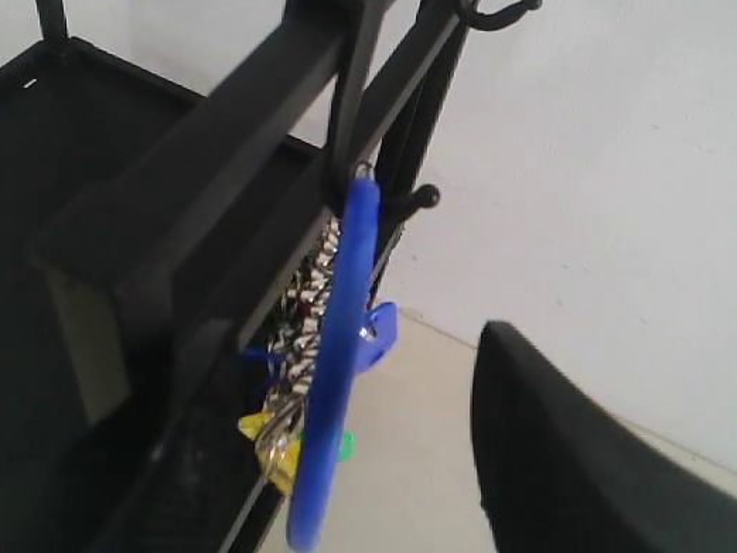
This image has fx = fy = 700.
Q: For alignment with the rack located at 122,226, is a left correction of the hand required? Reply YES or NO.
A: YES.
